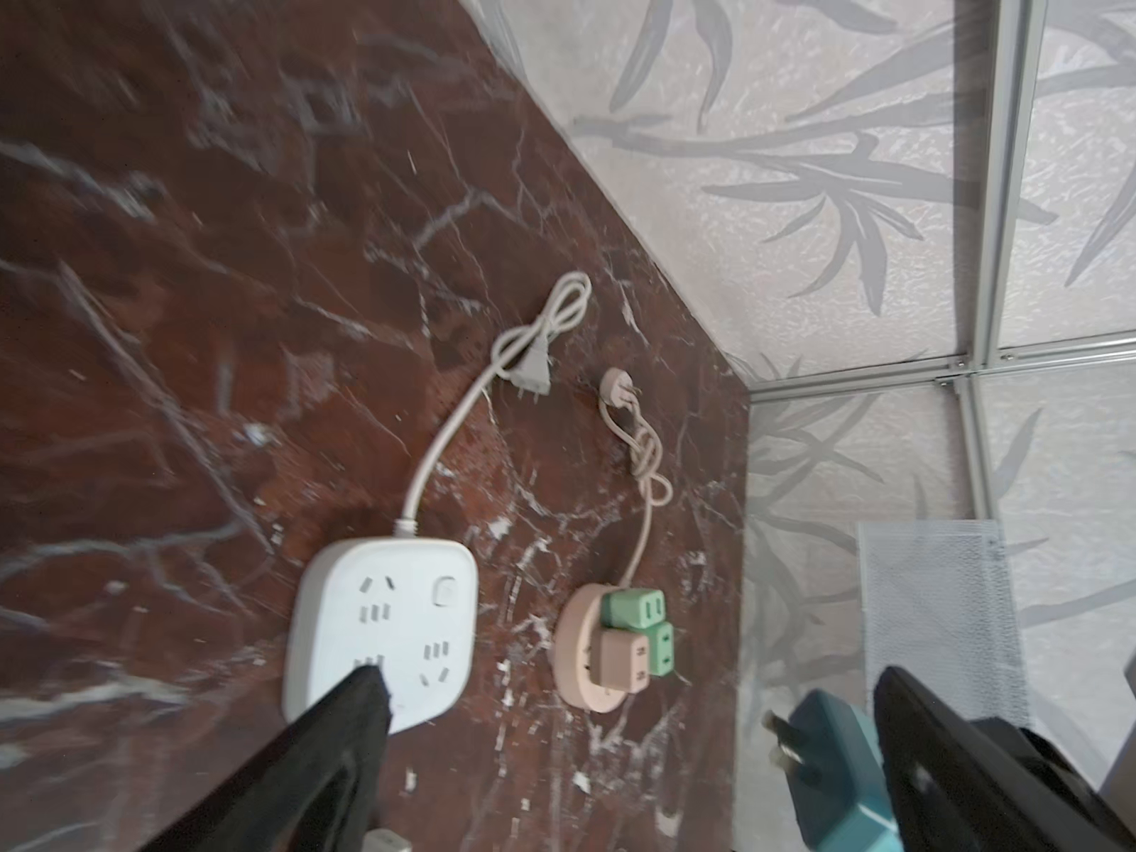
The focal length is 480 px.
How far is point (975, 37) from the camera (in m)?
0.407
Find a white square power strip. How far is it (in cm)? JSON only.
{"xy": [387, 601], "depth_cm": 26.9}
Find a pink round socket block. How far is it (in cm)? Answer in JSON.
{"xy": [581, 616], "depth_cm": 41.8}
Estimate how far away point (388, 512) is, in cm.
30.4
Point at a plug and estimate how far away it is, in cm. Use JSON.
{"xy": [529, 374], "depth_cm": 39.0}
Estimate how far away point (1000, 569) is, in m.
0.659
